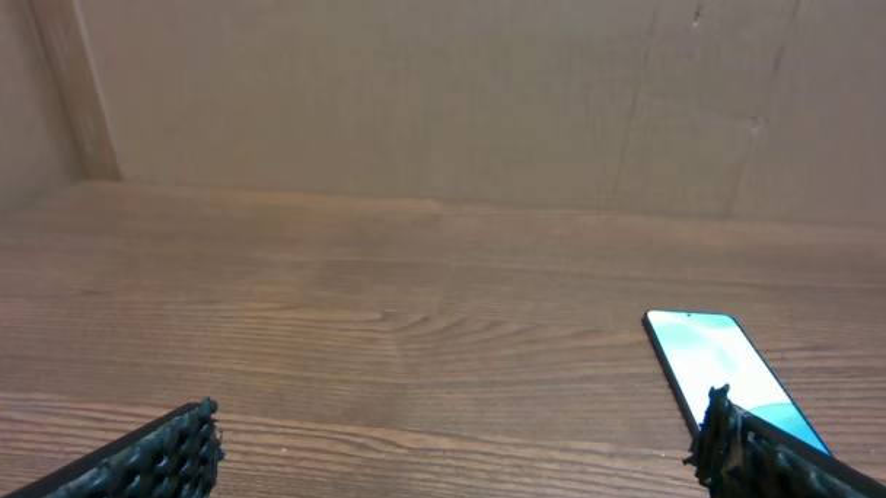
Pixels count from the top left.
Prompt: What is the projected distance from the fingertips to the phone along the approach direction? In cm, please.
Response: 22.6

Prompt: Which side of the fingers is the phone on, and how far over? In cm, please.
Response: right: 20.3

